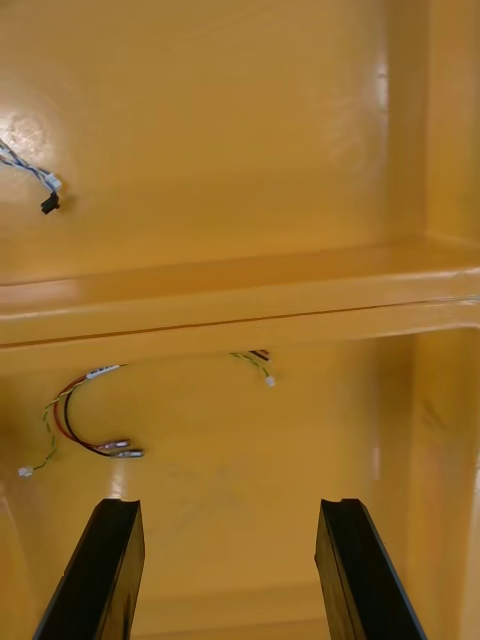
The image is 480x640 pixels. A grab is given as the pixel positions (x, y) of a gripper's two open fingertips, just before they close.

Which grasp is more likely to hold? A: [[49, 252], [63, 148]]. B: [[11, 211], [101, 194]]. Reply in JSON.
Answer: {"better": "B", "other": "slips"}

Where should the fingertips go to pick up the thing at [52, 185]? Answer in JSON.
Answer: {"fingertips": [[7, 212], [105, 191]]}

